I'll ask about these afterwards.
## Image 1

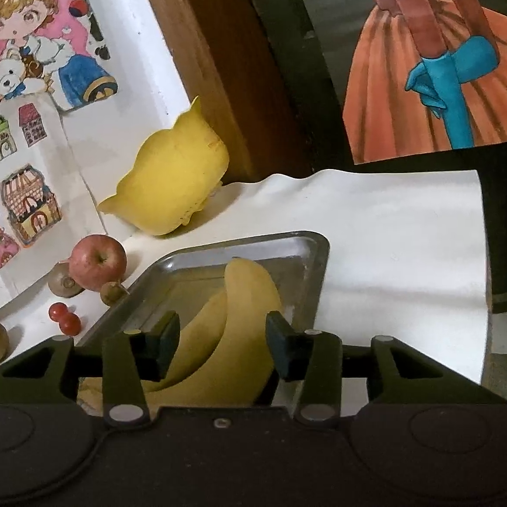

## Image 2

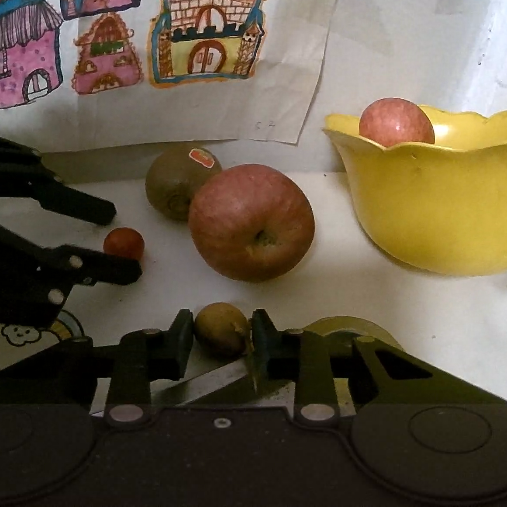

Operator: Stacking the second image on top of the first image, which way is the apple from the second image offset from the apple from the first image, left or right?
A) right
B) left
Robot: A
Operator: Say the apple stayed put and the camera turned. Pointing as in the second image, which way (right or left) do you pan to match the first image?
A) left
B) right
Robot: B
